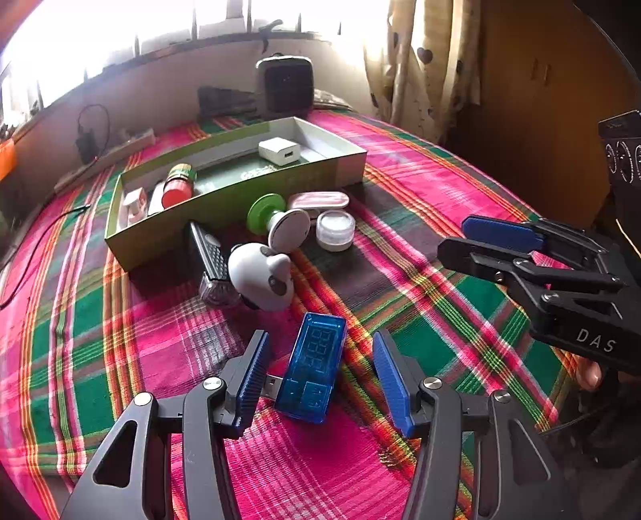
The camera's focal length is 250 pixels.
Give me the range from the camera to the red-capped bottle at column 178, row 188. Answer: The camera is 17.8 centimeters from the red-capped bottle at column 178, row 188.
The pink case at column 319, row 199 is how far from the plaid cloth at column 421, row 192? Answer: That's roughly 12.8 centimeters.
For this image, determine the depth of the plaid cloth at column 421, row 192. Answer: Depth: 23.9 centimeters.
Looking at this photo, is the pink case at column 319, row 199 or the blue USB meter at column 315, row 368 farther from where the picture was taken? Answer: Looks like the pink case.
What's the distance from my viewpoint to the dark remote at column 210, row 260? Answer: Maybe 13.1 centimeters.
